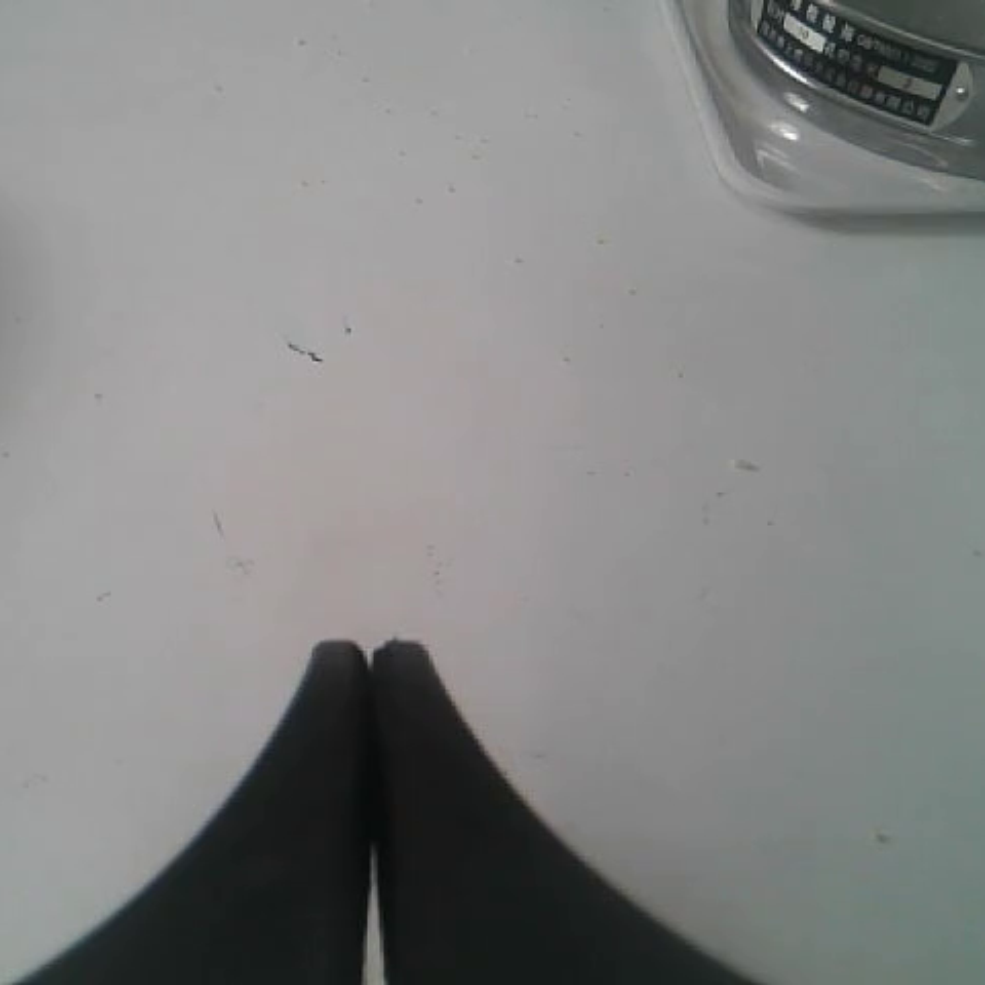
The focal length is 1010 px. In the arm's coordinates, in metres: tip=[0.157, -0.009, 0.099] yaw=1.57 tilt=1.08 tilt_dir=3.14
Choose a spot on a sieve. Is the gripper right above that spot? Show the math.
Sieve: pixel (871, 31)
Going straight down, the gripper lands at: (358, 966)
Gap right in the image ≈ 0.172 m
Gap up in the image ≈ 0.275 m
Image right, in the arm's axes = (cos(yaw), sin(yaw)) = (cos(1.57), sin(1.57)) = (0.001, 1.000)
Image up, in the arm's axes = (-sin(yaw), cos(yaw)) = (-1.000, 0.001)
Move = gap right × image right + gap up × image up = 0.172 × (0.001, 1.000) + 0.275 × (-1.000, 0.001) = (-0.275, 0.172) m
New position = tip + move = (0.157, -0.009) + (-0.275, 0.172) = (-0.118, 0.163) m
Distance to move = √((-0.275)² + 0.172²) = 0.324 m
Lined up (within 0.02 m)? 0.324 ≥ 0.02, so no
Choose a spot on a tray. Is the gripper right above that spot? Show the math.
Tray: pixel (811, 181)
Going straight down, the gripper lands at: (358, 966)
Gap right in the image ≈ 0.162 m
Gap up in the image ≈ 0.255 m
Image right, in the arm's axes = (cos(yaw), sin(yaw)) = (cos(1.57), sin(1.57)) = (0.001, 1.000)
Image up, in the arm's axes = (-sin(yaw), cos(yaw)) = (-1.000, 0.001)
Move = gap right × image right + gap up × image up = 0.162 × (0.001, 1.000) + 0.255 × (-1.000, 0.001) = (-0.255, 0.162) m
New position = tip + move = (0.157, -0.009) + (-0.255, 0.162) = (-0.098, 0.153) m
Distance to move = √((-0.255)² + 0.162²) = 0.302 m
Lined up (within 0.02 m)? 0.302 ≥ 0.02, so no
